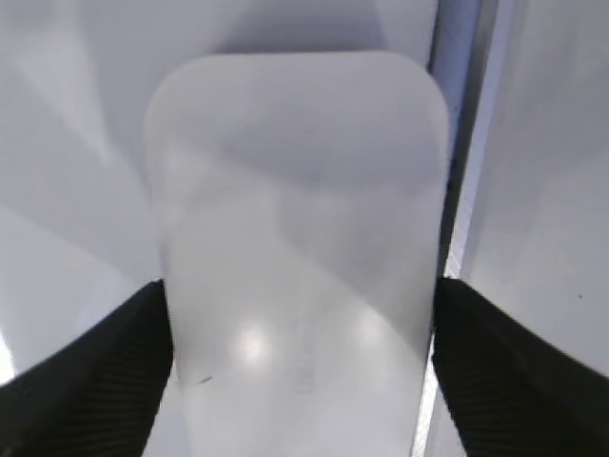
Query: In terms of distance to the camera, which is greater: the eraser @ (300,190) or point (488,72)?
1: point (488,72)
2: the eraser @ (300,190)
Result: 1
Query: Quick one: depth of point (339,372)?
1: 1.5 in
2: 4.5 in
3: 2.6 in
Result: 2
Query: Depth reading at point (5,328)?
1: 5.8 in
2: 3.9 in
3: 8.8 in
Result: 1
